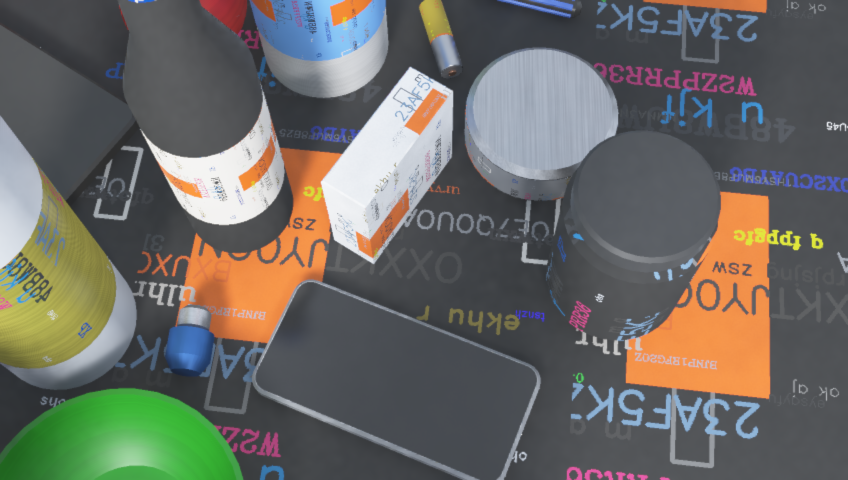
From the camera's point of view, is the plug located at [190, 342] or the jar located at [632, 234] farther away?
The plug
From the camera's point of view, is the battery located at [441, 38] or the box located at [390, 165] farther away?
The battery
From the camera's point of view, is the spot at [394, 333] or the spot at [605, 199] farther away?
The spot at [394, 333]
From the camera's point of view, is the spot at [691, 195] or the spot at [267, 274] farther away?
The spot at [267, 274]
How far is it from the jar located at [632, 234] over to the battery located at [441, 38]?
21.3 cm
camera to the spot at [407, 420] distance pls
54.9 cm
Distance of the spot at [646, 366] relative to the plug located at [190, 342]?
24.1 cm
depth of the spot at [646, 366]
56.7 cm
